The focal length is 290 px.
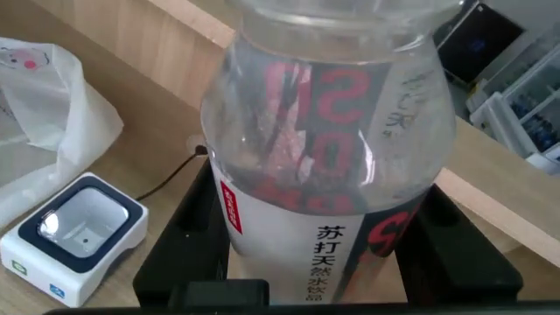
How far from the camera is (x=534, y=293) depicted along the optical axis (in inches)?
15.64

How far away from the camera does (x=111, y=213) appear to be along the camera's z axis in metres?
0.314

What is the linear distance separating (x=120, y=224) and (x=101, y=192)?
43 mm

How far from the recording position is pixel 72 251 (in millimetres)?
285

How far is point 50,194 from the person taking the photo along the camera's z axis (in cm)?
32.5

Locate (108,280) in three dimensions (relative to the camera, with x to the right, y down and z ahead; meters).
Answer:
(-0.202, 0.147, 0.338)

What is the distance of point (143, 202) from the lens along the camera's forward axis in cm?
39.3

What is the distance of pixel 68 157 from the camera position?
338 millimetres

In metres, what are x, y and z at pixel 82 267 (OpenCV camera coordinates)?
(-0.194, 0.110, 0.282)

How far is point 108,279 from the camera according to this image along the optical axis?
0.339m

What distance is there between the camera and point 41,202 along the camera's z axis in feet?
1.071

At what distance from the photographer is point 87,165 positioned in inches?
14.13

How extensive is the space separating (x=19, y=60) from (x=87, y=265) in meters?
0.272

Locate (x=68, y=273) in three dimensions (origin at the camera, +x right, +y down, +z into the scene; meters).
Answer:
(-0.203, 0.113, 0.275)
